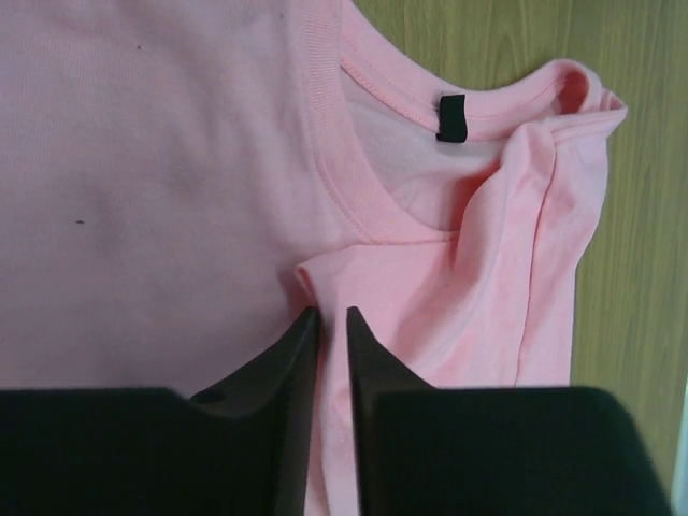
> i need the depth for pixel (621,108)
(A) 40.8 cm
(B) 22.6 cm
(B) 22.6 cm
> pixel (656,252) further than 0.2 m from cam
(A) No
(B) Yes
(B) Yes
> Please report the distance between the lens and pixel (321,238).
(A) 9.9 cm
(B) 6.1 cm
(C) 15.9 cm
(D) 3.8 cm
(C) 15.9 cm
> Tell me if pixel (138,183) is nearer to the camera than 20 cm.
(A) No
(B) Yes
(B) Yes
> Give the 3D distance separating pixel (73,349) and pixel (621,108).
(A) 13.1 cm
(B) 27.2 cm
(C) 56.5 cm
(B) 27.2 cm
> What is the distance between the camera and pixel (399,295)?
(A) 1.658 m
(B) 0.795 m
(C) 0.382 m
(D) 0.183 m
(D) 0.183 m
